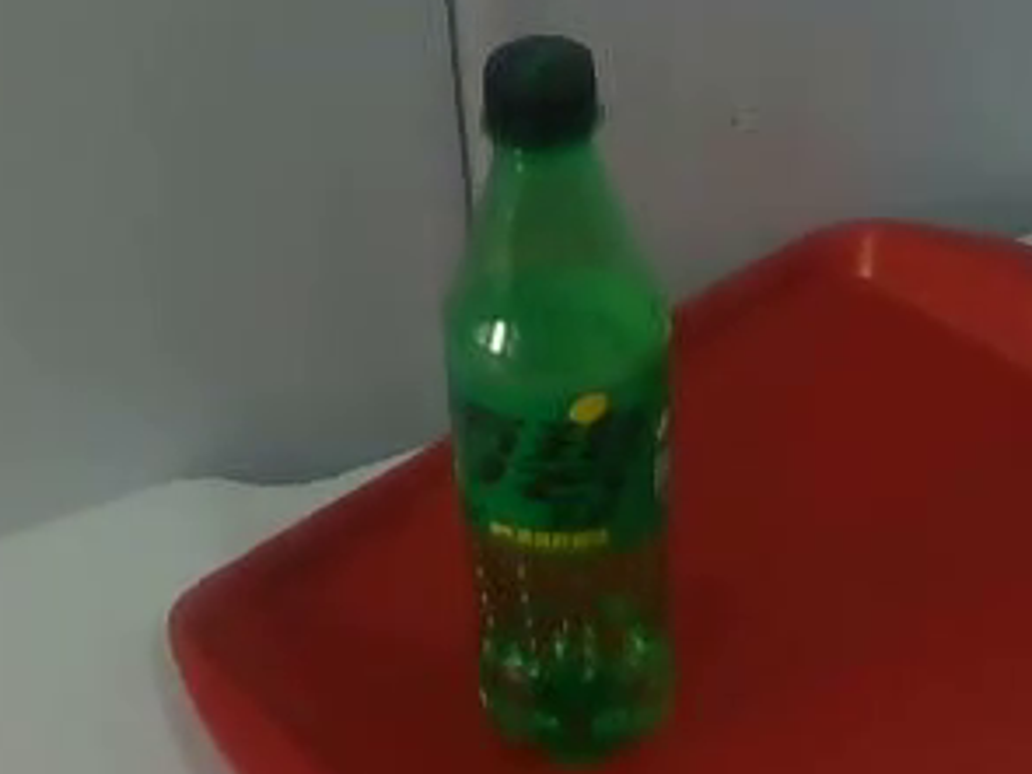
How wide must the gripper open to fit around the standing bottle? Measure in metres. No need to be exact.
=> Around 0.06 m.
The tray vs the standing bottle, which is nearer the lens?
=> The standing bottle.
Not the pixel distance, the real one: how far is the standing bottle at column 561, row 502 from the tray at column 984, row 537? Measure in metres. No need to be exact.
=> Around 0.22 m.
